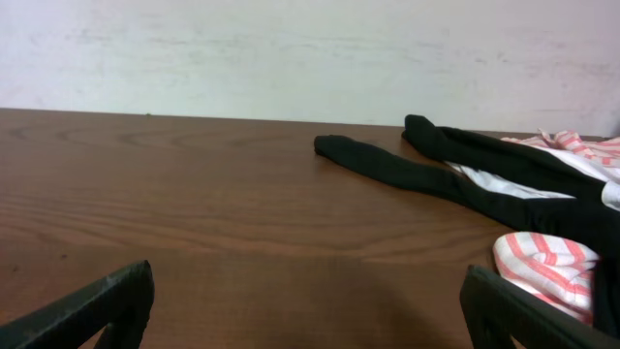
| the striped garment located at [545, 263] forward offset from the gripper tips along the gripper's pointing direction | 14.5 cm. |
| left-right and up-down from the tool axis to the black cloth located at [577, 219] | Right: 27.2 cm, down: 10.2 cm. |
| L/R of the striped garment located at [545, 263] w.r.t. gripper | Right. |
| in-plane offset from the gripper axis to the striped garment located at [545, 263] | Right: 20.8 cm, down: 11.4 cm. |
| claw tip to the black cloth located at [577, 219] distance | 35.0 cm. |
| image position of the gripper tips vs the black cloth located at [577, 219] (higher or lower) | Lower. |
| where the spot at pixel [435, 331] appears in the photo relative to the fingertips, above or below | Below. |
